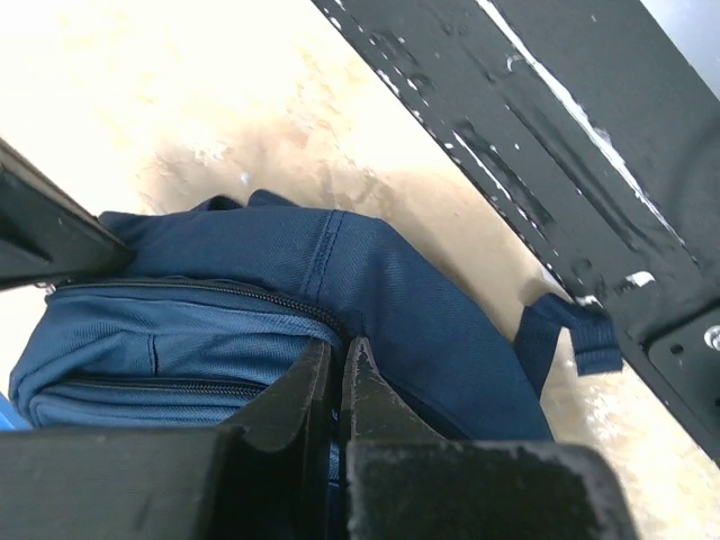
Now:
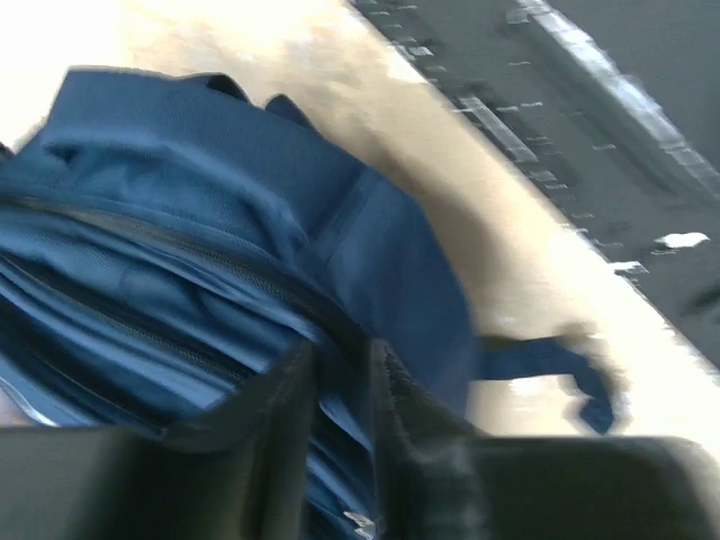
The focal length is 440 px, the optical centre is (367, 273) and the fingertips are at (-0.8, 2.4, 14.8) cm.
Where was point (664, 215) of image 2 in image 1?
[619, 256]
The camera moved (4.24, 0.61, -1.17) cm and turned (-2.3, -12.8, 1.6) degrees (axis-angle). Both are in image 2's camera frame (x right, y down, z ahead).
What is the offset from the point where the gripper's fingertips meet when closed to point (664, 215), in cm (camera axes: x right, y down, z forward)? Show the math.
Same point in image 1: (619, 256)
Lens distortion: small
With the camera's turn undone = (619, 256) rotated by (2.3, 12.8, -1.6) degrees = (772, 224)
Shift in x = 772 - 664 = 108 px
Pixels from centre = 772 - 367 = 405 px
Depth = (focal length * move right - pixels from centre * move ahead) / shift = (440 * 4.24 - 405 * (-1.17)) / 108 = (1865.6 - (-473.85)) / 108 = 2339.45 / 108 = 21.7 cm
Right of the camera ≈ 14.9 cm
Down from the camera ≈ -2.9 cm
From the fingertips = (right, down, depth) - fingertips = (14.9, -2.9, 21.7) - (-0.8, 2.4, 14.8) = (15.7, -5.3, 6.9) cm
Would the fingertips close on that exact spot? no
